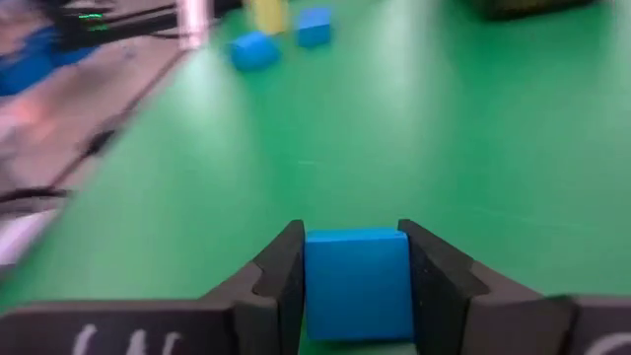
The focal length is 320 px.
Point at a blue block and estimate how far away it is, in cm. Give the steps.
Pixel: (254, 53)
Endpoints: (231, 60), (274, 43)
Span in the image = sqrt((274 - 231)^2 + (60 - 43)^2) = 46 px
Actual span: about 3.8 cm
Depth = focal length * actual span / span in the image = 320 * 3.8 / 46 = 26.4 cm
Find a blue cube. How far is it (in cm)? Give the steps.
Pixel: (314, 19)
Endpoints: (297, 27), (330, 27)
Span in the image = 330 - 297 = 33 px
Actual span: about 2.9 cm
Depth = focal length * actual span / span in the image = 320 * 2.9 / 33 = 28.1 cm
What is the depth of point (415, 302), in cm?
8.4
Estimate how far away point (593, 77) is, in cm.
16.3
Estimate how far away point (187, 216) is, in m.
0.155
